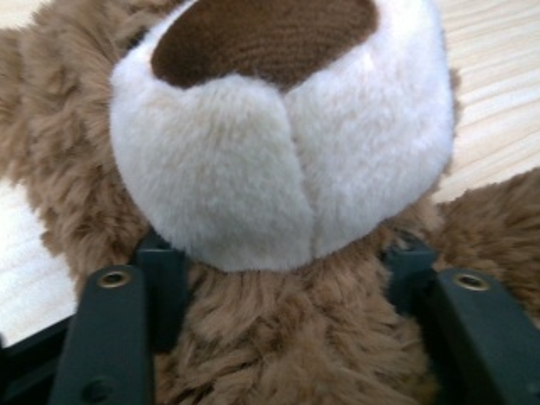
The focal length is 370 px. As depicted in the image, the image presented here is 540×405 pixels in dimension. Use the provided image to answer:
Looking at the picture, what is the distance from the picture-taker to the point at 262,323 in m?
0.08

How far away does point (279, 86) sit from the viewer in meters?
0.07

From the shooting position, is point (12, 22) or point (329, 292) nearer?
point (329, 292)

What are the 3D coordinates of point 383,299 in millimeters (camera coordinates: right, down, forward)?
(25, 21, 83)

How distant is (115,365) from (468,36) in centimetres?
26.9

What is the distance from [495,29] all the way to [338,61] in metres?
0.24

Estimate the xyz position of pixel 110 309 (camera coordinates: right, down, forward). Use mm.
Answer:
(-28, 19, 61)

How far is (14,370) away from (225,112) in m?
0.06

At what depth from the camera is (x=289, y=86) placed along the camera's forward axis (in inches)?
2.58

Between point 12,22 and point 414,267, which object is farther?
point 12,22

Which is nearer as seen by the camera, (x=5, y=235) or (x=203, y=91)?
(x=203, y=91)

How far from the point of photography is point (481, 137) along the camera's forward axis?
203 millimetres

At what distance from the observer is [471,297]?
69mm

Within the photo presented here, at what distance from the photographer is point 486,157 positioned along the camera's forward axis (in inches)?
7.76

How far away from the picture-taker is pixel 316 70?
65 mm

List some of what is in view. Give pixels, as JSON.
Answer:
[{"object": "white muzzle", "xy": [286, 159]}]

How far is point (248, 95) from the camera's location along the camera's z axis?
65 millimetres
